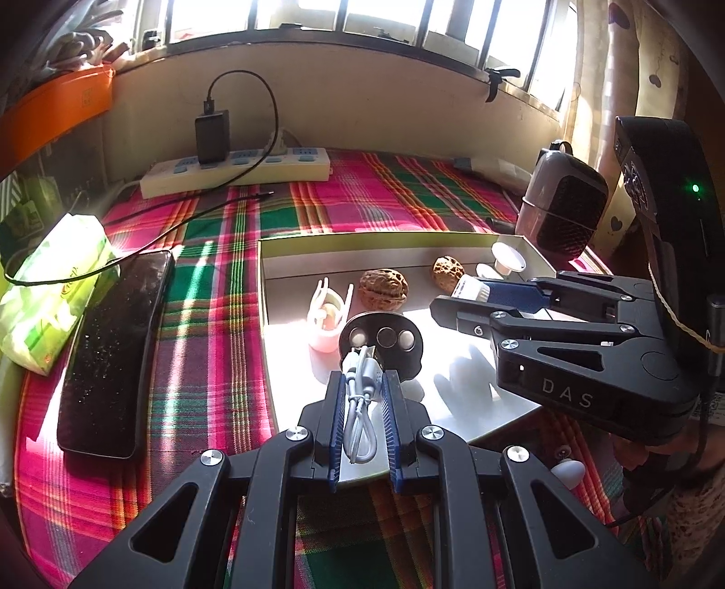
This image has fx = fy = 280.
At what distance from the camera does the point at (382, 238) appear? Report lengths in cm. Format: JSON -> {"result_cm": 19.5}
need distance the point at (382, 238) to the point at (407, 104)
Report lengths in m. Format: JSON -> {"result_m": 0.372}
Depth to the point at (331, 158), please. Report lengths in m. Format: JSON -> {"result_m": 0.395}
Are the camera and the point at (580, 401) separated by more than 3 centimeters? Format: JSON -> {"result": true}
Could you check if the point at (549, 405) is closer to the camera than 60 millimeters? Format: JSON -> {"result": false}
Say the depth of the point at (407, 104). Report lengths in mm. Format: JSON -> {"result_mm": 393}
